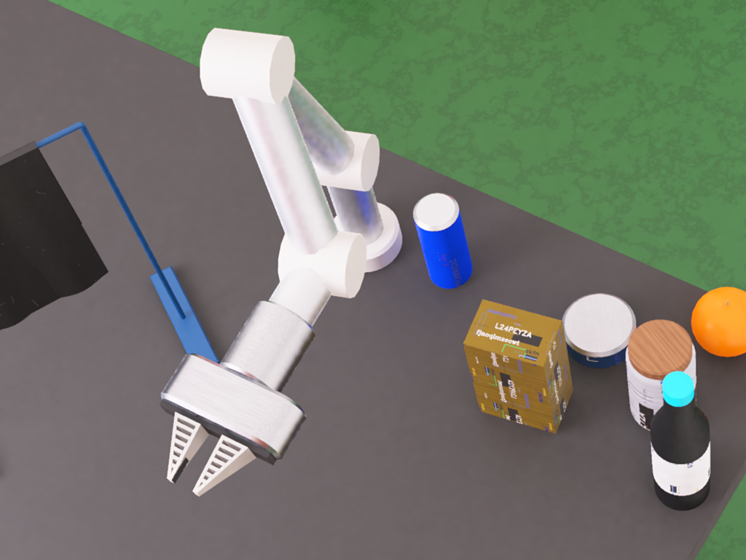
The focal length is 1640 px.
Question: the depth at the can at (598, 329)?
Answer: ~1.88 metres

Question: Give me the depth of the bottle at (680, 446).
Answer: ~1.66 metres

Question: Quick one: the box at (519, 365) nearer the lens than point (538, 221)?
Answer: yes

